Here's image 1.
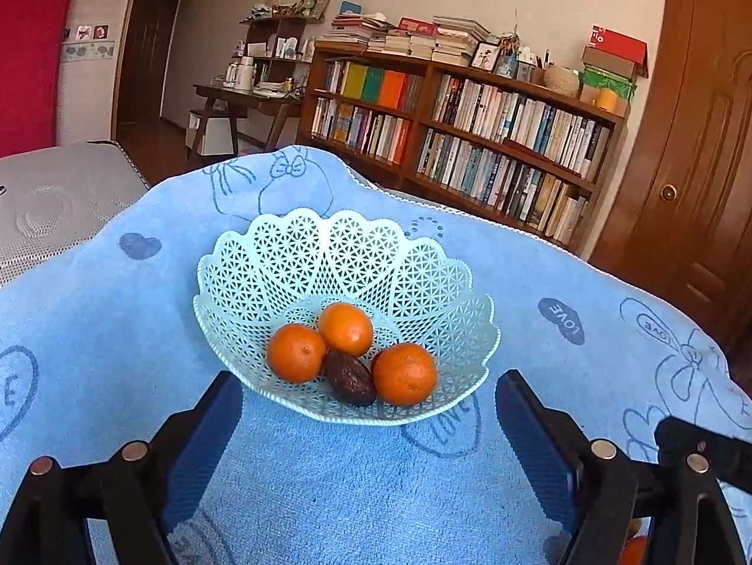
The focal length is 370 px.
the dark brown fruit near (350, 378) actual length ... 42 millimetres.
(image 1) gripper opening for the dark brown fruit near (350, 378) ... 26 millimetres.
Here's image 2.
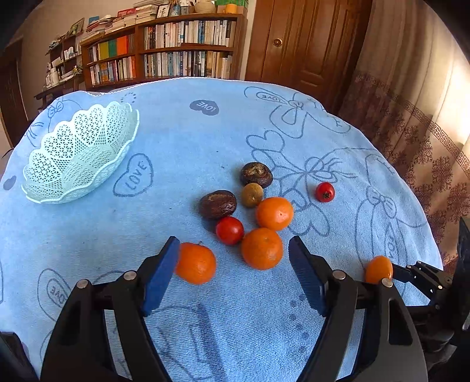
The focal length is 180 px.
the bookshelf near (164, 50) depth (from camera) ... 981 millimetres.
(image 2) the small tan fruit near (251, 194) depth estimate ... 201 millimetres.
